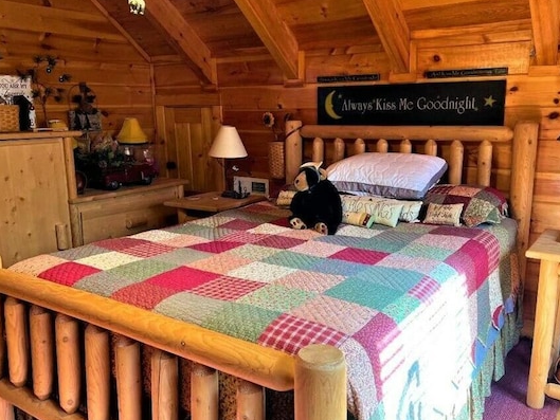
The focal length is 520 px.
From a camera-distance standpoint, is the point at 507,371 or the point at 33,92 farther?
the point at 33,92

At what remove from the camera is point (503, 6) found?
258 centimetres

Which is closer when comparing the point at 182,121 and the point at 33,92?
the point at 33,92

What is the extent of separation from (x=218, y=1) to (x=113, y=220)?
5.03ft

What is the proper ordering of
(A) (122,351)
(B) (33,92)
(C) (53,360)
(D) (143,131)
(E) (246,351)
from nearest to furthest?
(E) (246,351) → (A) (122,351) → (C) (53,360) → (B) (33,92) → (D) (143,131)

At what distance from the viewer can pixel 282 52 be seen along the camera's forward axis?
3248mm

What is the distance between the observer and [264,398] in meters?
1.22

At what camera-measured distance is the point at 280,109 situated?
3.59 metres

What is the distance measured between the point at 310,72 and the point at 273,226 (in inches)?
51.4

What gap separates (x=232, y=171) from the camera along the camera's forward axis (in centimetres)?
398

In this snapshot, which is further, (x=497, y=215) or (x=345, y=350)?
(x=497, y=215)

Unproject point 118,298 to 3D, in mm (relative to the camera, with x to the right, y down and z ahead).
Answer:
(-491, 269, 1594)

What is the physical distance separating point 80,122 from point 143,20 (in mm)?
833

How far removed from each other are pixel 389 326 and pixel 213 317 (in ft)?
1.55

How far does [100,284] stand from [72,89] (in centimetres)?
235

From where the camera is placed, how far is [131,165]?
3.48 m

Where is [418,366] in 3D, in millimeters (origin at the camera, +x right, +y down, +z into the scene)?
(398, 450, 1500)

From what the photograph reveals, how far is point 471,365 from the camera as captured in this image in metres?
1.91

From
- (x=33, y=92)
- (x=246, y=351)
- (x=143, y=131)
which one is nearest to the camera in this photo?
(x=246, y=351)

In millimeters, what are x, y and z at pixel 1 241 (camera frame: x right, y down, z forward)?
(-1455, 166, 2756)

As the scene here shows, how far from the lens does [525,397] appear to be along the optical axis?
7.48 feet

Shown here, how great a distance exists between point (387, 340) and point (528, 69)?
1911 mm

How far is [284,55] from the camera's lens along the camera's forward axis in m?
3.27
